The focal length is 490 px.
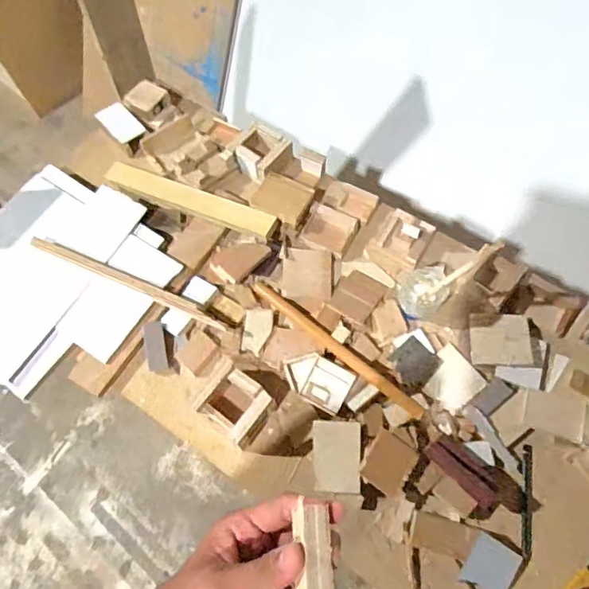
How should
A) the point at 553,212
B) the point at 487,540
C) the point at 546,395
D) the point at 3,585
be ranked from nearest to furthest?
the point at 487,540
the point at 546,395
the point at 553,212
the point at 3,585

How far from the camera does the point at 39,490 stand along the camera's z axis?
142.7 cm

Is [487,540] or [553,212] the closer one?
[487,540]

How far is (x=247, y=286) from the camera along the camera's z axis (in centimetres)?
80.3

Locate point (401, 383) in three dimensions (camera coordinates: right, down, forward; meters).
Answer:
(0.160, 0.133, 0.730)

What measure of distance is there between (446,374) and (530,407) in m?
0.127

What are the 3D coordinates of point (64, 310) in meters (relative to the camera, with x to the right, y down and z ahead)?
(-0.368, 0.026, 0.780)

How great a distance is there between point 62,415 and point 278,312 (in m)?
1.098

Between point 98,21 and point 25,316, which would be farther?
point 98,21

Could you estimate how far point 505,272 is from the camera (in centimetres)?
80.0

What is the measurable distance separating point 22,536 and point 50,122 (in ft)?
4.933

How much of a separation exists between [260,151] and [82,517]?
1.181m

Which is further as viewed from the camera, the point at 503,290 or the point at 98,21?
the point at 98,21

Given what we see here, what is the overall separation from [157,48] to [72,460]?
1.380 meters

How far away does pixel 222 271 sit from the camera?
80.9 cm

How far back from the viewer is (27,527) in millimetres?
1409

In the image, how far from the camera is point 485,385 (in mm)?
732

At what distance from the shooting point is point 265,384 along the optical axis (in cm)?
78.2

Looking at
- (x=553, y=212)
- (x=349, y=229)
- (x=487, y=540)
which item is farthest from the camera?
(x=553, y=212)

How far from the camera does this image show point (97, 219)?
0.841m

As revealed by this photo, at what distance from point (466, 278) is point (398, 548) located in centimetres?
40.8

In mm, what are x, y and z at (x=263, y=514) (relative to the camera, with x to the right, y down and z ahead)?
(-22, 153, 340)

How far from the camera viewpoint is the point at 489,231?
4.316 feet
